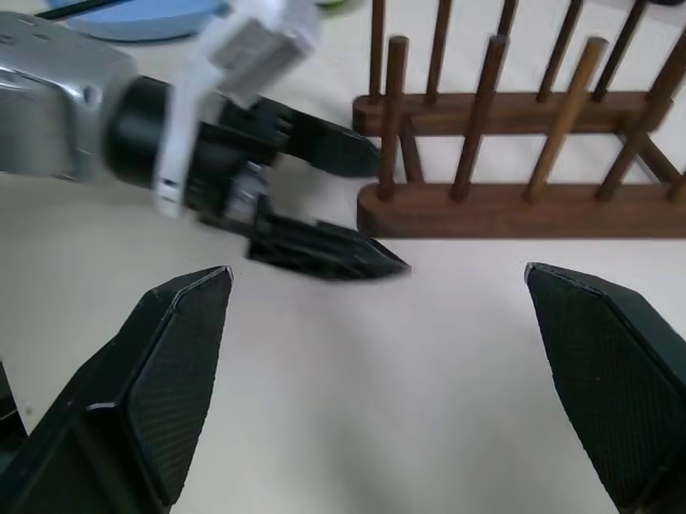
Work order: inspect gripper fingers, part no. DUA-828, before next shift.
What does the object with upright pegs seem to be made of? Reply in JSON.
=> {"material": "wood"}
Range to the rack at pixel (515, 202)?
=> 22.3 cm
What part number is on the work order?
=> The part number is DUA-828.
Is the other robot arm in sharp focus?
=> No, it's somewhat blurry.
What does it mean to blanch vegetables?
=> Boil briefly, then chill in ice water.
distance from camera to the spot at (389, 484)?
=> 15.3 cm
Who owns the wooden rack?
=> The photo can't show who owns the rack.
